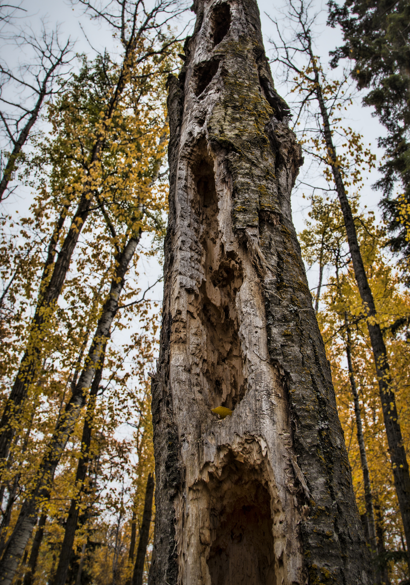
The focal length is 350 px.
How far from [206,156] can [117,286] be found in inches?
250

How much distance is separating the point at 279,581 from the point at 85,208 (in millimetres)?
8740

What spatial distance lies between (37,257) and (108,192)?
2437 mm

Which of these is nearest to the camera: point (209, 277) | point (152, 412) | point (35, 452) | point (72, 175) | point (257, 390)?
point (257, 390)

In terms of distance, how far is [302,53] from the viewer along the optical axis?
922cm

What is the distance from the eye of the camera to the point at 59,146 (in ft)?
34.6

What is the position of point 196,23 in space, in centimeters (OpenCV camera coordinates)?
(-12, -344, 422)

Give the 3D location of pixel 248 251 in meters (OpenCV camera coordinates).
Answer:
(0.30, -0.29, 2.35)

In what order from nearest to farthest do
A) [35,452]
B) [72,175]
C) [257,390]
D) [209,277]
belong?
[257,390] < [209,277] < [35,452] < [72,175]

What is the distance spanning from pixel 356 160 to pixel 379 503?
13303 mm

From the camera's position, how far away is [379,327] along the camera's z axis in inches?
293

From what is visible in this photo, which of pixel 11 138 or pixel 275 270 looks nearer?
pixel 275 270

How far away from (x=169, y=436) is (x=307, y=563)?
0.93 m

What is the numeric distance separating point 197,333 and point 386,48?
632 inches

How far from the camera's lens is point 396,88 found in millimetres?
13158

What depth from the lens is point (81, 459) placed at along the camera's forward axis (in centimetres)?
912

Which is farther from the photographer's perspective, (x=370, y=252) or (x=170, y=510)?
(x=370, y=252)

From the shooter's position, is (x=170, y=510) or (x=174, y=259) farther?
(x=174, y=259)

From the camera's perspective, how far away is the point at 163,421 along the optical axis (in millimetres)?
2221

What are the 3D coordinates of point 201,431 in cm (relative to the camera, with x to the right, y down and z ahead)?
(-2, 83, 214)

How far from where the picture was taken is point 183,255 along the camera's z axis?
2724 millimetres

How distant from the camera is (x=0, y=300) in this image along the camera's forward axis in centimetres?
1440

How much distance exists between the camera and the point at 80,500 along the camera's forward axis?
8.60m
